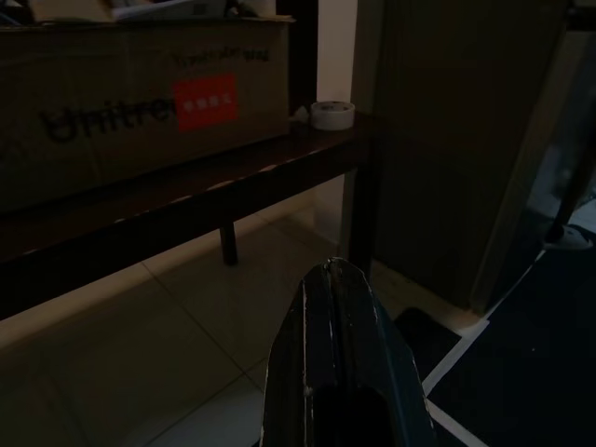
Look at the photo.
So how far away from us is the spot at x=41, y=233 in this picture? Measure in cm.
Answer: 40.3 centimeters
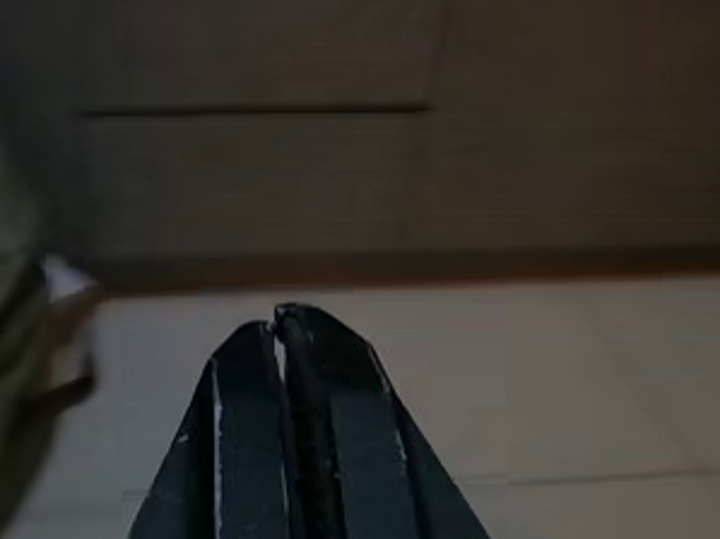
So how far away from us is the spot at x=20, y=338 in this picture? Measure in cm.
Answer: 101.0 centimeters
